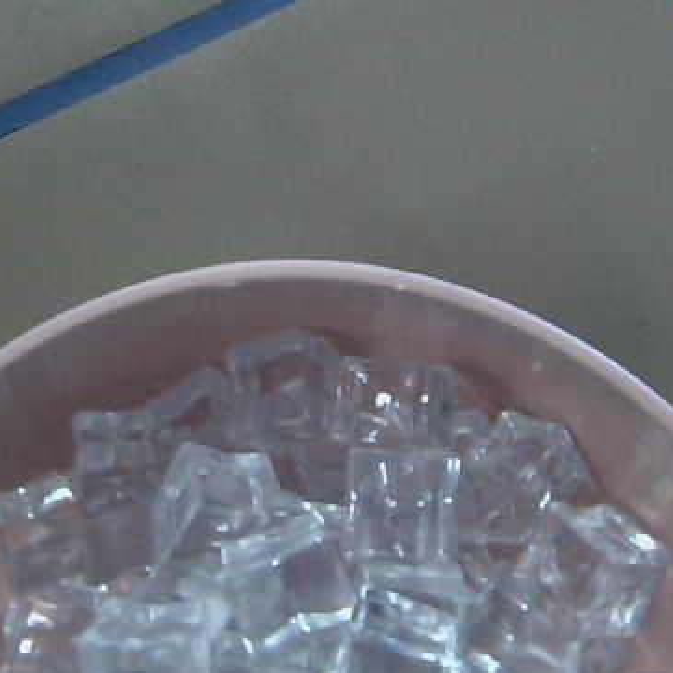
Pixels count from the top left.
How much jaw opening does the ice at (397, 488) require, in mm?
24 millimetres.
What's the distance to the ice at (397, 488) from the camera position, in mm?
194 millimetres.
